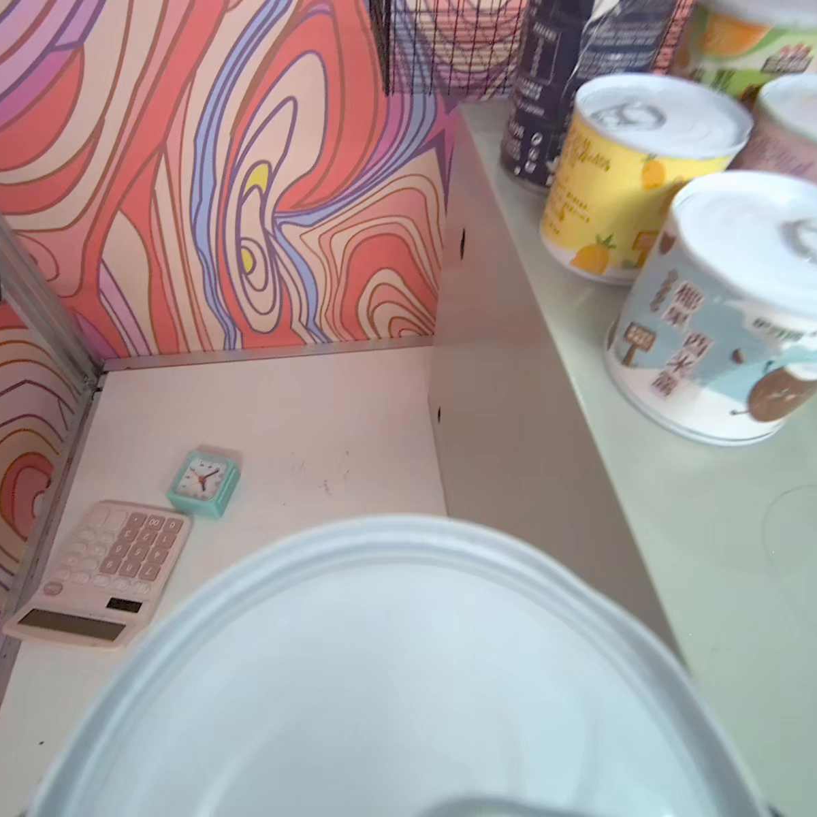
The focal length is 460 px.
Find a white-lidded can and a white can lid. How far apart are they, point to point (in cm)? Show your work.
White-lidded can: at (780, 274), depth ≈ 14.3 cm
White can lid: at (662, 114), depth ≈ 20.5 cm
Offset in the image plane ≈ 8.3 cm
Depth offset = 20.5 − 14.3 = 6.2 cm
Total distance = √(offset in the image plane² + depth offset²) = √(8.3² + 6.2²) = 10.4 cm
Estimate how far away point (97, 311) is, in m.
0.632
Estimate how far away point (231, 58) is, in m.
0.445
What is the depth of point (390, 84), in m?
0.304
